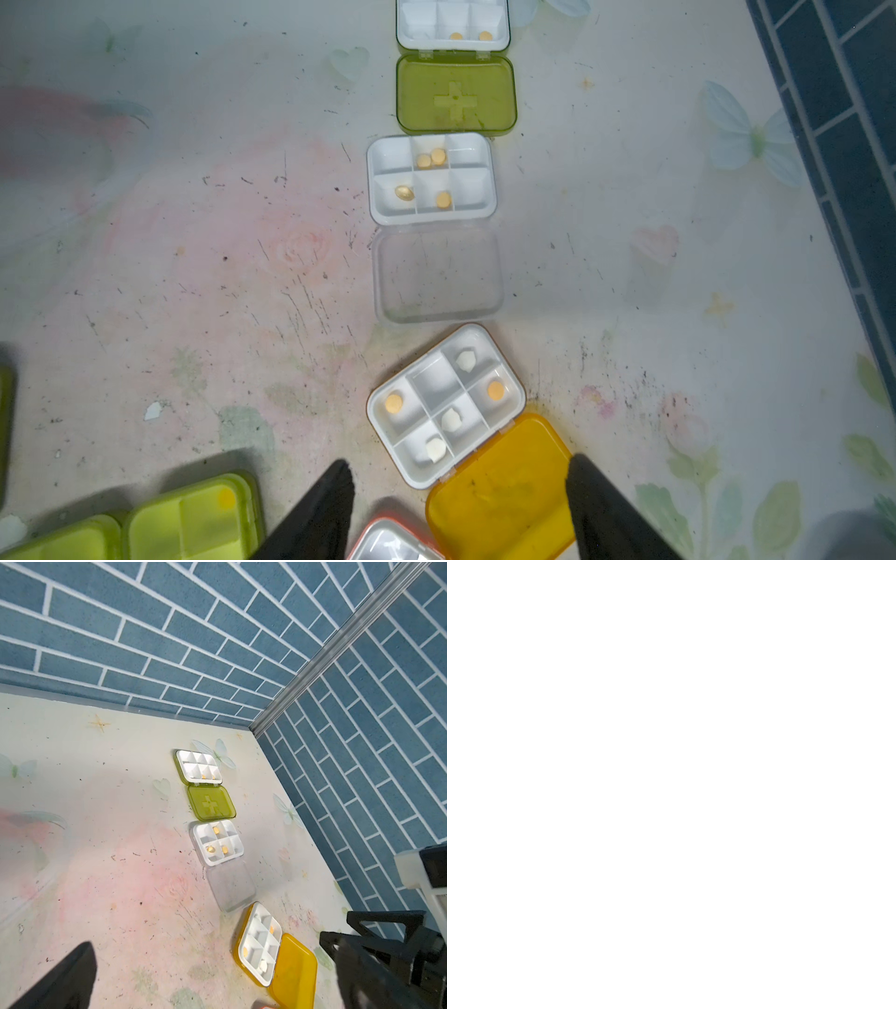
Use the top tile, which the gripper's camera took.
1. Measure the gap from the fingertips to the orange-lidded pillbox at (446, 408). Answer in inches. Answer in JSON.
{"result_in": 4.7}
2. Could you tell me the side and height adjustment to line the gripper up with the green-lidded pillbox at (456, 95)? Answer in inches. Answer in JSON. Use signs: + is left and up.
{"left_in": -0.1, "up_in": 4.2}
3. Estimate how much forward motion is left before the fingertips come level with the green-lidded pillbox at (456, 95). Answer in inches. Answer in JSON.
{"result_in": 9.9}
